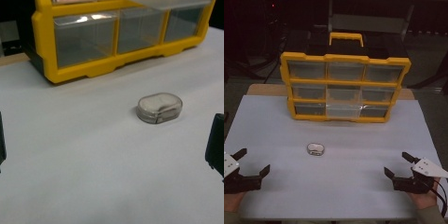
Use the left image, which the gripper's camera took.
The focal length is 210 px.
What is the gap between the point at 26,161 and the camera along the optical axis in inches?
8.30

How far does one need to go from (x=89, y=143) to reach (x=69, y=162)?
1.39 inches

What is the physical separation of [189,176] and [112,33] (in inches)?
10.18

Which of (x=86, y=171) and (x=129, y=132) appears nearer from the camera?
(x=86, y=171)

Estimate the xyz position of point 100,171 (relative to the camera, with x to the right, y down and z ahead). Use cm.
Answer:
(-1.2, 6.2, 21.2)

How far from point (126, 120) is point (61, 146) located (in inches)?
3.78

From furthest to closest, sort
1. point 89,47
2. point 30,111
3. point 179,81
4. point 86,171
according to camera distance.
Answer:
1. point 179,81
2. point 89,47
3. point 30,111
4. point 86,171

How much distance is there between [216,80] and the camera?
0.397 m

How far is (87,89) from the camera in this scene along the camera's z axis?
1.108 feet

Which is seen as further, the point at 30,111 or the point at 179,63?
the point at 179,63

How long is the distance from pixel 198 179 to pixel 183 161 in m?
0.025

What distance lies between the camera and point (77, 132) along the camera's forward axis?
0.255m

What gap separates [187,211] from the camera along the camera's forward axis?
0.621 ft

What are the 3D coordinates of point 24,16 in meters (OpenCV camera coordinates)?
(-0.145, -0.158, 0.323)

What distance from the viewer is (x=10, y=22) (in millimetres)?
1399

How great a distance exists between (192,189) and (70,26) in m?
0.257

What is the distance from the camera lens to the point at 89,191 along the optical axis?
0.633 ft

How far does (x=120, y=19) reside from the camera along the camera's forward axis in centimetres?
35.0

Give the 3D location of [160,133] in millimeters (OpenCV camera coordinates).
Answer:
(59, 27, 267)

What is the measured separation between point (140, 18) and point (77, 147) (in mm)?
276

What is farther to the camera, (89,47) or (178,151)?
(89,47)

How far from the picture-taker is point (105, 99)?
31.8 cm

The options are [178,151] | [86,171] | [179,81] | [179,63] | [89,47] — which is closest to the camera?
[86,171]
